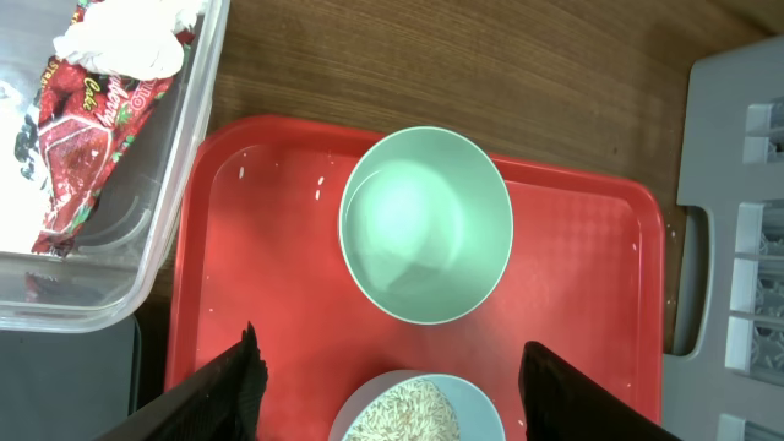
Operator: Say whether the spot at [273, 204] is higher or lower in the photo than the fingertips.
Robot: In the photo, the spot at [273, 204] appears higher than the fingertips.
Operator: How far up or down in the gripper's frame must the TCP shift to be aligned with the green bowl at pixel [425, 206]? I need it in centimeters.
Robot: It's 4.6 cm down.
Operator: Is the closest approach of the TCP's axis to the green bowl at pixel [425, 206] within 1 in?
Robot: No.
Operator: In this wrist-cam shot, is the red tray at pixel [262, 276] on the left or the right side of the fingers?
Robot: Left, judging by the image.
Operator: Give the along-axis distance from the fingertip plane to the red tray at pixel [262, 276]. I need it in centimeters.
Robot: Roughly 13.6 cm.
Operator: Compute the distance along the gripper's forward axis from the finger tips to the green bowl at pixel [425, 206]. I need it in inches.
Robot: Estimated 7.8 in.
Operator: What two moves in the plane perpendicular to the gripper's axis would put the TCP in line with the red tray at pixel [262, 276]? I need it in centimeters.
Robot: Go 8.0 cm left and 6.7 cm down.
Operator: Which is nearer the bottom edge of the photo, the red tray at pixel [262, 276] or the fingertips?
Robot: The fingertips are closer to the bottom edge than the red tray at pixel [262, 276].
